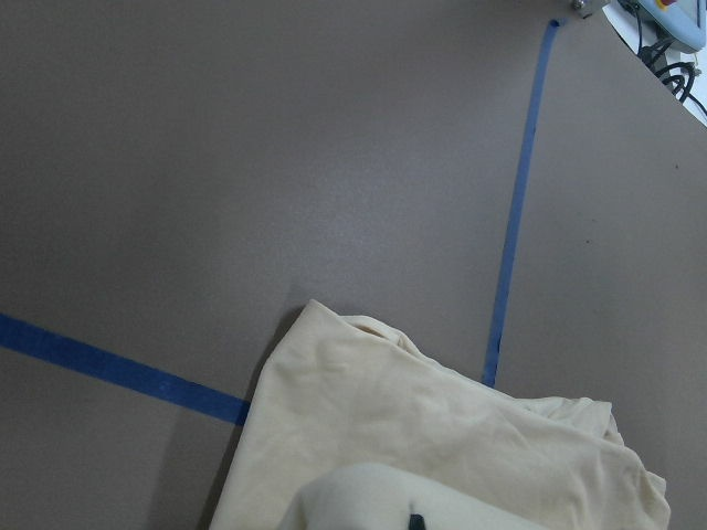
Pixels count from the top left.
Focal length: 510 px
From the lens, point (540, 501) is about 268 millimeters away.
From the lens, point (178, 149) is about 216 millimeters away.
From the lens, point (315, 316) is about 222 millimeters away.
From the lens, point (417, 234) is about 278 millimeters away.
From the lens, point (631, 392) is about 356 millimeters away.
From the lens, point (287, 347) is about 215 millimeters away.
